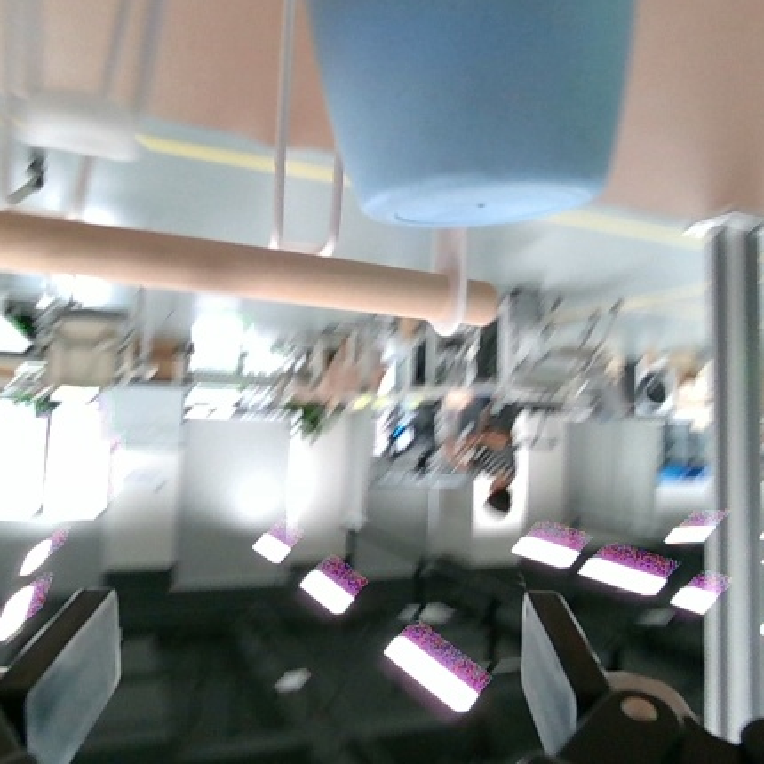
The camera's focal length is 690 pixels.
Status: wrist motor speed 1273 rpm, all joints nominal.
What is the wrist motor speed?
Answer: The wrist motor speed is 1273 rpm.
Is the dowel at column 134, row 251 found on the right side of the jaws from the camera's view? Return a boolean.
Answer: False
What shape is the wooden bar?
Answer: A long, round cylinder
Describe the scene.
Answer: The view is upside down, showing a busy indoor room with bright ceiling lights at the bottom of the image. A light blue cup-like object and a long wooden rod are close to the camera, with two gripper fingers at the lower edge. A person and cluttered furniture are blurred in the background.
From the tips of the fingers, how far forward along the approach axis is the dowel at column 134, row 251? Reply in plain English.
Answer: Counting only the direction the gripper points, the dowel at column 134, row 251 is ahead of the jaw tips by 1cm.
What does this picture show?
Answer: An upside-down gripper view of a blue cup-like object and a wooden rod in a cluttered room with a person in the background.
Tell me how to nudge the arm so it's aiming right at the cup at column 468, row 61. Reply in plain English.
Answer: For the TCP to aim directly at the cup at column 468, row 61, the required in-plane correction is 3cm right and 12cm up.
